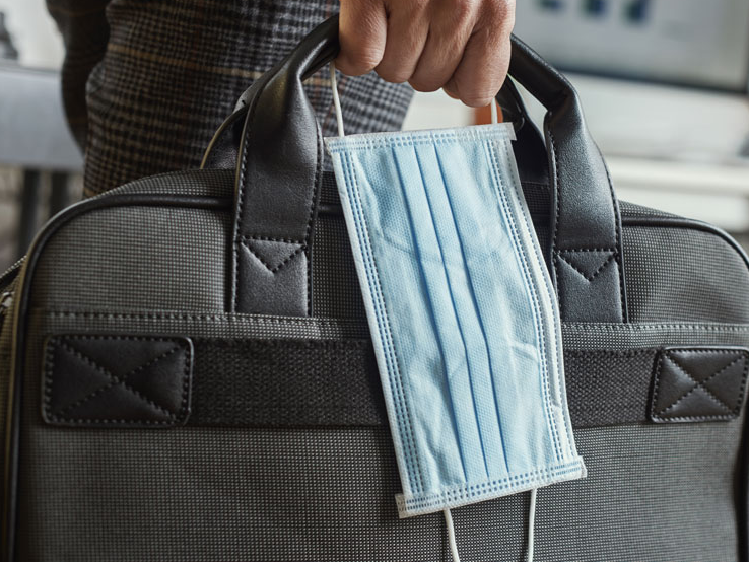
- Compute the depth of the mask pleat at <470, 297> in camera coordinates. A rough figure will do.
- 25 inches.
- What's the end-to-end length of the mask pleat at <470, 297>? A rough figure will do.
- 7 inches.
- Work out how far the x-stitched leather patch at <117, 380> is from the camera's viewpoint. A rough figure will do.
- 23 inches.
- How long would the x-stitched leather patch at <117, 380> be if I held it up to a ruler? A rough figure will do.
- 3 inches.
